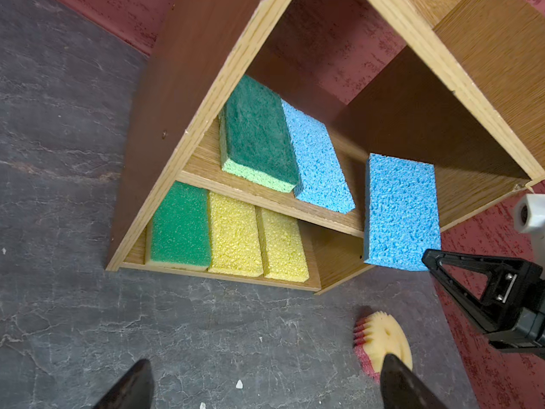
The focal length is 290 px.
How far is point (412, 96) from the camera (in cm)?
39.7
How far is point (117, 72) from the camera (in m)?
0.457
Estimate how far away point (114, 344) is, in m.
0.278
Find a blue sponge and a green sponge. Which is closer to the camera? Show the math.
Blue sponge: at (403, 207), depth ≈ 32.6 cm
Green sponge: at (257, 149), depth ≈ 24.1 cm
Comparison: 24.1 < 32.6
Closer: green sponge
